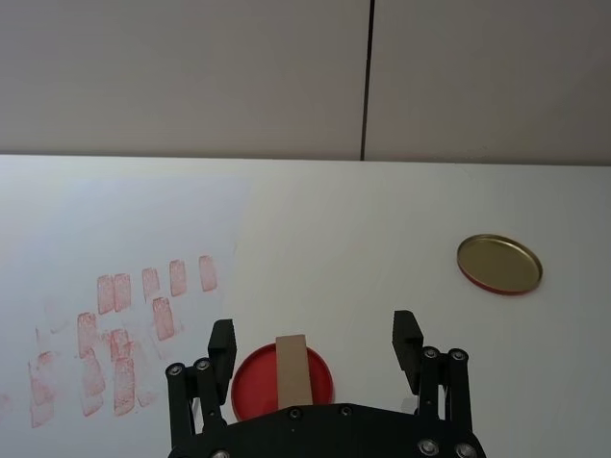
Query: Judging from the image, how far is the stamp at x=291, y=368 from pixel x=172, y=268?
A. 10.9 centimeters B. 16.4 centimeters
Result: B. 16.4 centimeters
Query: Tell me the distance between pixel x=141, y=294 and pixel x=25, y=102.
A. 30.5 centimeters B. 20.6 centimeters
Result: A. 30.5 centimeters
Query: In this picture, how far from the camera is the stamp at x=291, y=368?
A. 32.3 centimeters B. 21.7 centimeters C. 47.9 centimeters
Result: B. 21.7 centimeters
Query: Now find how far pixel x=199, y=196 is from pixel x=24, y=182.
A. 21.4 centimeters B. 5.7 centimeters C. 13.7 centimeters D. 8.8 centimeters
Result: A. 21.4 centimeters
Query: From the camera, how far is pixel x=24, y=182?
A. 43.2 centimeters B. 87.1 centimeters C. 10.6 centimeters D. 21.4 centimeters
Result: A. 43.2 centimeters
